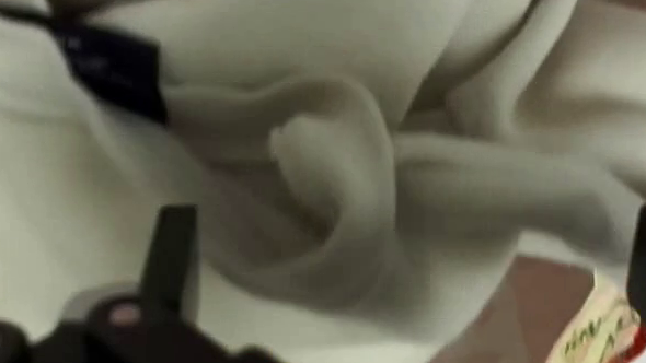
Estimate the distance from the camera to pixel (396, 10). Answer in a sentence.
It's about 0.18 meters away.

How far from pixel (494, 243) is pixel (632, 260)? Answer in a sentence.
It comes to 0.03 meters.

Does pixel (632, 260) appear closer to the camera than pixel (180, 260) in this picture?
no

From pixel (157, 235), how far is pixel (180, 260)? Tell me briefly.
Around 0.01 meters.

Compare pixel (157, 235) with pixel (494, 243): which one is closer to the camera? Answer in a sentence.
That's pixel (157, 235).

